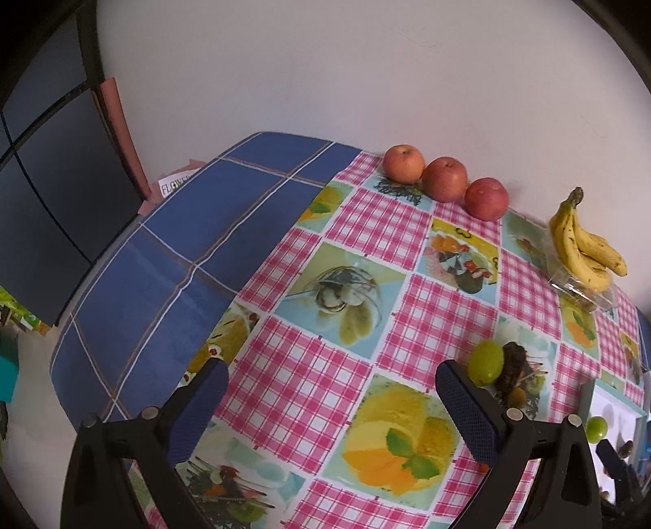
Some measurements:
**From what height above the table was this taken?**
241 millimetres.

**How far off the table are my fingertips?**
111 millimetres.

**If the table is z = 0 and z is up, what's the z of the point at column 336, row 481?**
0 millimetres.

